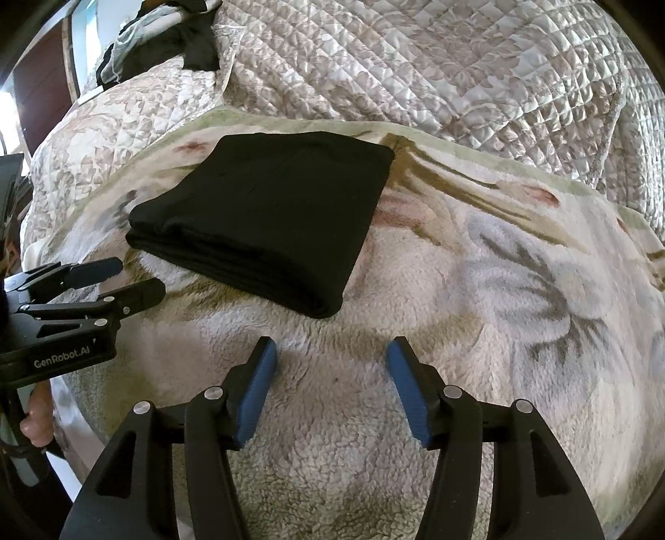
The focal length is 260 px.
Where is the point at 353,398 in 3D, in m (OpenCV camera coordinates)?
(0.010, 0.053, 0.104)

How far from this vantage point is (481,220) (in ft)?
0.621

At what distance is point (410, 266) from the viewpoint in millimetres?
156

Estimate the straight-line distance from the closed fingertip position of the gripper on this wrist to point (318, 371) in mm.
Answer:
19

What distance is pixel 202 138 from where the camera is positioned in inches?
13.39

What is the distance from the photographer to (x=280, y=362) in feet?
0.380

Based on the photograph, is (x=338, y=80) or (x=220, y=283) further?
(x=338, y=80)

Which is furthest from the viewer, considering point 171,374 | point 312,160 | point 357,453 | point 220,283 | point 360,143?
point 360,143

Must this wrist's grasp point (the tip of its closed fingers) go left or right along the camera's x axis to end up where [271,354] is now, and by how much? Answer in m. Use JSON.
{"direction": "left", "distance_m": 0.027}

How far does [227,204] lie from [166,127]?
0.388m

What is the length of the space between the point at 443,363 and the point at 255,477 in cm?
10.1

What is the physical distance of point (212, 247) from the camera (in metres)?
0.136

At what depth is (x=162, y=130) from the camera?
0.338m

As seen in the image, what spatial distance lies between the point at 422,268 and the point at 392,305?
37mm

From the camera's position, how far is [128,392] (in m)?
0.099

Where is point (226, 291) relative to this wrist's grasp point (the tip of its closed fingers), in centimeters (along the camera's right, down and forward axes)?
(-6.3, -2.9, 1.4)

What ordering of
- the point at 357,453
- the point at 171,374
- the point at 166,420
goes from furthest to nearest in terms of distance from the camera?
1. the point at 171,374
2. the point at 357,453
3. the point at 166,420

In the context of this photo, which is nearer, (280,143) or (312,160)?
(312,160)

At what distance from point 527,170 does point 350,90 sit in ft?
1.048

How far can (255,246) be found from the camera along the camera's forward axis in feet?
0.395

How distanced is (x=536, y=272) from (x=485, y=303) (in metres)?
0.069

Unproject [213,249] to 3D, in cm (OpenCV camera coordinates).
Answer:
(-6.7, -1.7, 13.6)

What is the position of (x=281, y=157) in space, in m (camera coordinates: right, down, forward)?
(-0.043, -0.106, 0.203)

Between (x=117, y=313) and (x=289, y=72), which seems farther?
(x=289, y=72)

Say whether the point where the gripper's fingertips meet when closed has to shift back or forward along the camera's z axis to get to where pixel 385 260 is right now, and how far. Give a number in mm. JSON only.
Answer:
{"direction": "forward", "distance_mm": 31}

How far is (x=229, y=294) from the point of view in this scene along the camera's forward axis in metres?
0.142

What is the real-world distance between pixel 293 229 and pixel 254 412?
92 mm
